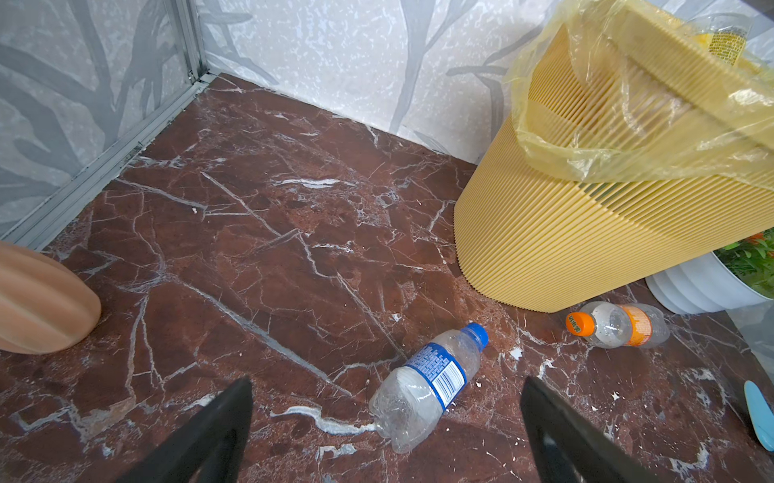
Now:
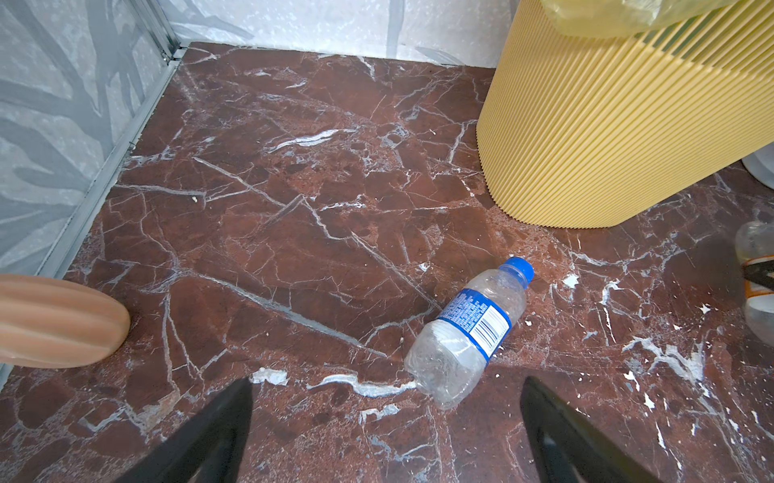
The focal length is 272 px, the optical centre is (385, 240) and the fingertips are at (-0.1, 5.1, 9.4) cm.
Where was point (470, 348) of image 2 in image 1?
[430, 396]
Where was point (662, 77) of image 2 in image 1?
[589, 212]
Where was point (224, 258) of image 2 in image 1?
[212, 272]
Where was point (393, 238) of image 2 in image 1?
[373, 286]
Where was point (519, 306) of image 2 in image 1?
[474, 366]
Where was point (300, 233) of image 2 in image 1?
[289, 264]
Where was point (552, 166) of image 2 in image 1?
[511, 254]
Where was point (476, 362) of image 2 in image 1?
[434, 410]
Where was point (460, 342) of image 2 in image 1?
[423, 389]
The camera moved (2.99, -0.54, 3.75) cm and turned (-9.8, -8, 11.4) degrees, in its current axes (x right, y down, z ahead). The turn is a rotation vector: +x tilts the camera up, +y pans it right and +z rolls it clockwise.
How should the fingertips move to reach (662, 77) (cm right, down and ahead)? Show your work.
Same point in image 1: (589, 212)
Lens distortion: small, but non-square pixels can throw off triangulation
Depth ≈ 17.1 cm
Right of the camera ≈ 17.5 cm
Down from the camera ≈ -9.7 cm
Offset = (right, down, depth) − fingertips = (17.5, -9.7, 17.1) − (-0.1, 5.1, 9.4) = (17.6, -14.8, 7.7) cm
Would the fingertips close on that exact spot? no
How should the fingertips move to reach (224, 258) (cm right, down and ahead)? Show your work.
Same point in image 1: (212, 272)
Lens distortion: small
Without the rotation = (212, 272) rotated by (9.8, 8, -11.4) degrees = (267, 252)
Parallax in x = 267 − 224 = 43 px
Pixels from centre = 267 − 385 = -118 px
Depth = (focal length × move right − pixels from centre × move ahead) ÷ parallax = (272 × 2.99 − (-118) × 3.75) ÷ 43 = (813.28 − (-442.5)) ÷ 43 = 1255.78 ÷ 43 = 29.2 cm
Right of the camera = (x − centre x) × depth ÷ focal length = (224 − 385) × 29.2 ÷ 272 = -17.3 cm
Down from the camera = (y − centre y) × depth ÷ focal length = (258 − 240) × 29.2 ÷ 272 = 1.9 cm
Offset = (right, down, depth) − fingertips = (-17.3, 1.9, 29.2) − (-0.1, 5.1, 9.4) = (-17.2, -3.2, 19.8) cm
Would the fingertips close on that exact spot? no
